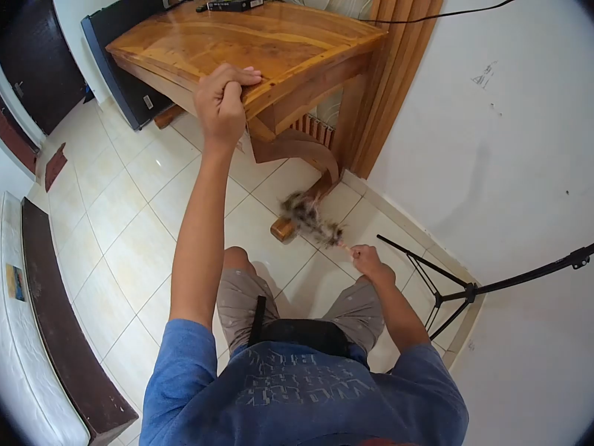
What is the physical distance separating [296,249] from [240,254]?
0.933 feet

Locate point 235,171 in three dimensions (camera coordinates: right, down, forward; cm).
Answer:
(-29.3, -24.7, 104.9)

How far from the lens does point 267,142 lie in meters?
0.377

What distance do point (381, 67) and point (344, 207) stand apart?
63.8 cm

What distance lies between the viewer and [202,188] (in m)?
0.288

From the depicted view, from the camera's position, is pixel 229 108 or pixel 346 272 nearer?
pixel 229 108

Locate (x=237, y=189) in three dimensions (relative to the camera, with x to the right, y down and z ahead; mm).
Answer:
(-279, -155, 1035)

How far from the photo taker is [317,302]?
34.06 inches

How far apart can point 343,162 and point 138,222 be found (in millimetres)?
1028

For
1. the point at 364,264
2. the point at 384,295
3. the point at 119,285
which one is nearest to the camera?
the point at 384,295

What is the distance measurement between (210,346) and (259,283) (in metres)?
0.416

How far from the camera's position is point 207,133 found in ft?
0.863

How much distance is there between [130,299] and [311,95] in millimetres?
1104

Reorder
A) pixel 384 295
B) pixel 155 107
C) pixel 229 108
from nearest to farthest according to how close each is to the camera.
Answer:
pixel 229 108 < pixel 384 295 < pixel 155 107

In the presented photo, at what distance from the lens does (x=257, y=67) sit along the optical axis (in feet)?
0.936

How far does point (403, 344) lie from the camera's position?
419 mm

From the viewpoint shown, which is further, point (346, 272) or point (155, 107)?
point (155, 107)

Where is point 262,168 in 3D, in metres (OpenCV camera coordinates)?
(-0.162, -0.256, 1.048)

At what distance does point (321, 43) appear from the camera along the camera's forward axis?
31.5 cm

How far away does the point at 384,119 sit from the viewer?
2.108 ft

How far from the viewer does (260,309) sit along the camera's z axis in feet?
1.929

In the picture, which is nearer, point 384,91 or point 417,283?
point 384,91

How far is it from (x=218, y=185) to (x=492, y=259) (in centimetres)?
101.5
